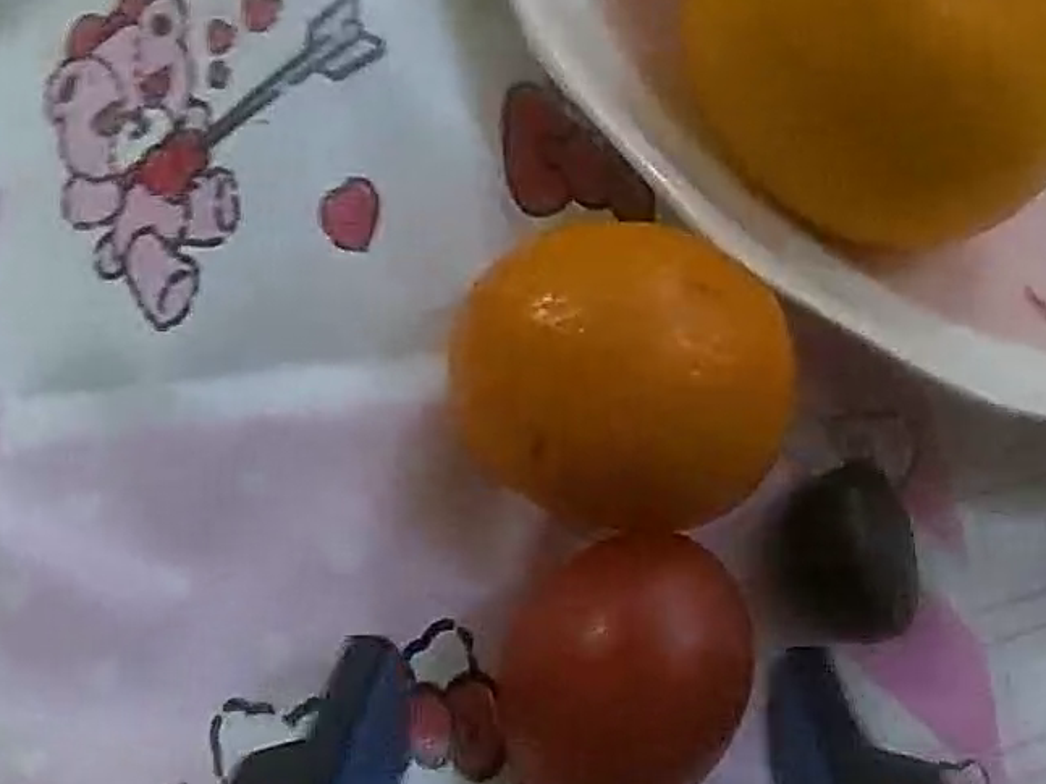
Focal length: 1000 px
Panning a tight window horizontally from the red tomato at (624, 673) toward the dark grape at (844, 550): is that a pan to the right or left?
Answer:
right
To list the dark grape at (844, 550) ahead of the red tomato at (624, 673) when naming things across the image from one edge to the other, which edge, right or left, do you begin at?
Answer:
right
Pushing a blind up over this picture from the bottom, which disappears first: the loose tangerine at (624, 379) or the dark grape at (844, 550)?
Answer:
the dark grape
